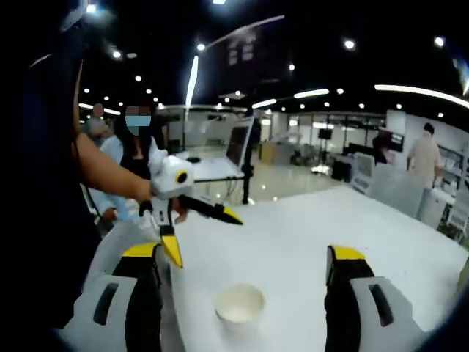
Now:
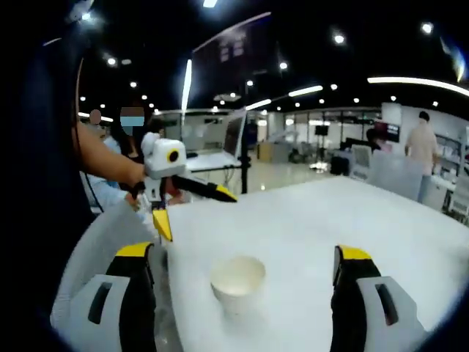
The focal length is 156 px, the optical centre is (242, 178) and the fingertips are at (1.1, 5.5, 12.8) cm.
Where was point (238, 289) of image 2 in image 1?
[239, 315]
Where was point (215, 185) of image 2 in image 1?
[222, 206]
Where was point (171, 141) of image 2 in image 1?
[180, 160]
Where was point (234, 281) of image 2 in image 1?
[236, 307]
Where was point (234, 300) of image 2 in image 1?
[236, 325]
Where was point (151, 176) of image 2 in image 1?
[158, 196]
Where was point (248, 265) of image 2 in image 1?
[248, 295]
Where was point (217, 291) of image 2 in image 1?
[220, 316]
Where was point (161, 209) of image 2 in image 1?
[170, 234]
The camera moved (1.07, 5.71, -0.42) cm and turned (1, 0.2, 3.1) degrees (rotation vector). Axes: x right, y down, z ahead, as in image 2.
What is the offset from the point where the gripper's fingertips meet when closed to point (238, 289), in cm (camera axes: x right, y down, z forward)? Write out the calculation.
Same point in image 1: (239, 315)
Lens distortion: too large to triangulate
Estimated depth ≈ 14.2 cm
Right of the camera ≈ -0.5 cm
Down from the camera ≈ 12.5 cm
From the fingertips = (right, down, depth) − fingertips = (-0.5, 12.5, 14.2) − (1.1, 5.5, 12.8) = (-1.6, 7.0, 1.4) cm
Between the fingers? no
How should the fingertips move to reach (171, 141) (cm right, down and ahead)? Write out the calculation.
Same point in image 1: (180, 160)
Lens distortion: too large to triangulate
Estimated depth ≈ 25.9 cm
Right of the camera ≈ -13.0 cm
Down from the camera ≈ -6.8 cm
From the fingertips = (right, down, depth) − fingertips = (-13.0, -6.8, 25.9) − (1.1, 5.5, 12.8) = (-14.1, -12.3, 13.1) cm
Between the fingers? no
